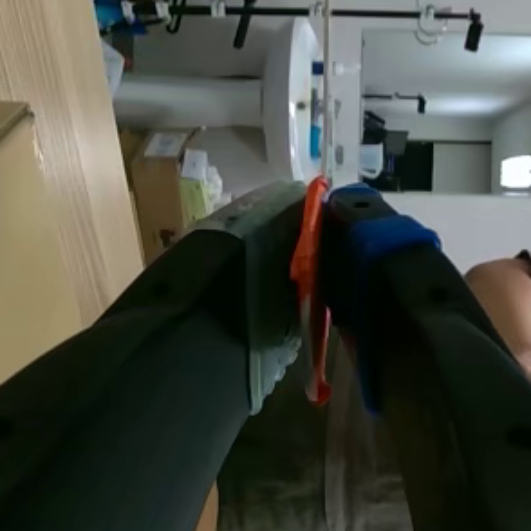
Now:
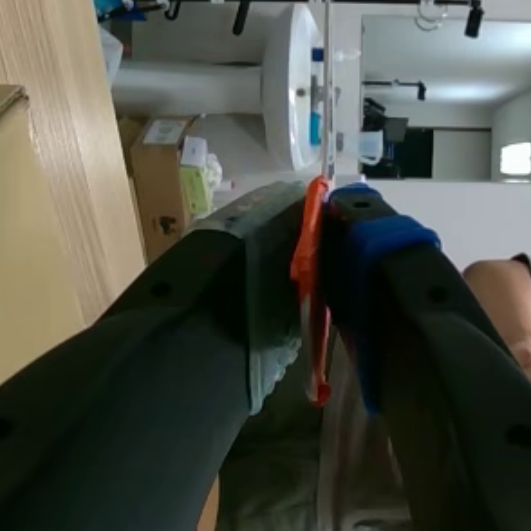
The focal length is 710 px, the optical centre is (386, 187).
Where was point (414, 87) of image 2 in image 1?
[414, 100]
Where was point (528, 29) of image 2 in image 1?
[528, 43]
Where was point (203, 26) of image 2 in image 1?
[204, 39]
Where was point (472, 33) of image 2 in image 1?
[472, 47]
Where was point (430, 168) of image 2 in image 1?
[430, 182]
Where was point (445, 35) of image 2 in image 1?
[445, 48]
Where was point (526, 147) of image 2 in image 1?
[526, 160]
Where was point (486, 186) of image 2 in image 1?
[486, 200]
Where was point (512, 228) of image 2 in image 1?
[511, 240]
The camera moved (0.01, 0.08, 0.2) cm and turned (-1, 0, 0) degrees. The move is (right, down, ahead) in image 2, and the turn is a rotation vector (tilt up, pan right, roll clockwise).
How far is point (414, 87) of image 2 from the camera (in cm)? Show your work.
Same point in image 1: (414, 100)
Lens distortion: small
Corrected for the turn = (414, 100) rotated by (1, 0, 0) degrees = (414, 87)
Parallax in x = 414 − 414 = 0 px, too small to triangulate
Depth ≈ 266.7 cm
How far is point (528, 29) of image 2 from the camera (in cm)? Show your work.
Same point in image 1: (528, 43)
Lens distortion: small
Corrected for the turn = (528, 43) rotated by (1, 0, 0) degrees = (529, 30)
Parallax in x = 529 − 528 = 1 px, too small to triangulate
Depth ≈ 243.1 cm
